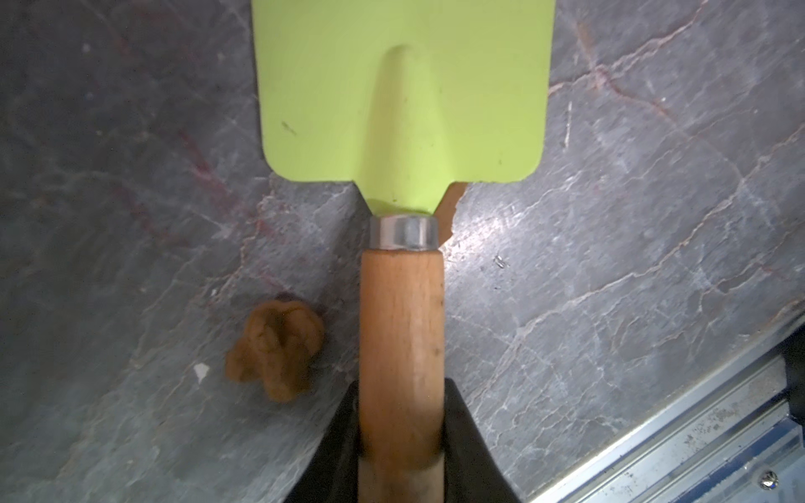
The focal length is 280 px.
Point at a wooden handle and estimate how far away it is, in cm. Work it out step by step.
Position in the image: (401, 383)
Endpoints: (359, 376), (443, 376)
Apparent size = 443 - 359 = 84 px
True size: about 2.1 cm
Depth = focal length * true size / apparent size = 280 * 2.1 / 84 = 7.0 cm
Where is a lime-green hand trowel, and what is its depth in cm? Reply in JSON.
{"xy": [403, 89], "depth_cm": 7.4}
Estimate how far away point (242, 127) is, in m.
0.073
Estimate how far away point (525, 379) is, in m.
0.108
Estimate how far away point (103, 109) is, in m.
0.067
